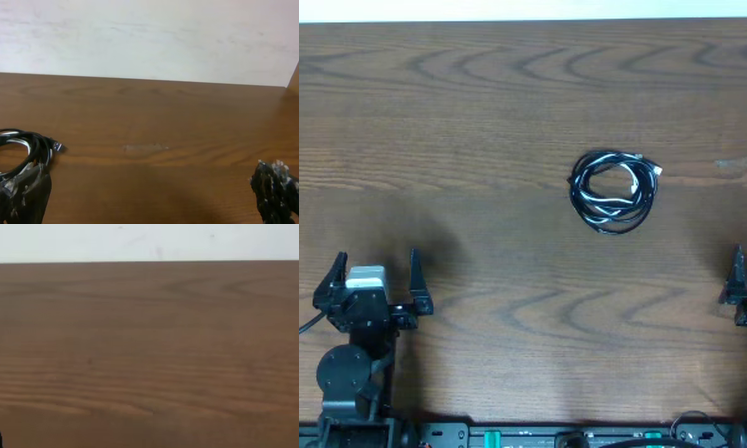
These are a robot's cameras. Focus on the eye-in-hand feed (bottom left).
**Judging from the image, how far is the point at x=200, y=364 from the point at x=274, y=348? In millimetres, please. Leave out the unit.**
88

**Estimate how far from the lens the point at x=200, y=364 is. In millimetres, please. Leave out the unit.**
380

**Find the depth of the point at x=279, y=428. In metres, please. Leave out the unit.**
0.303

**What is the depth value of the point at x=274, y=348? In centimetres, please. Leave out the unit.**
39.5

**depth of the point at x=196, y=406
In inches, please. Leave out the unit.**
13.0

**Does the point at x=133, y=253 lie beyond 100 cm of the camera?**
No

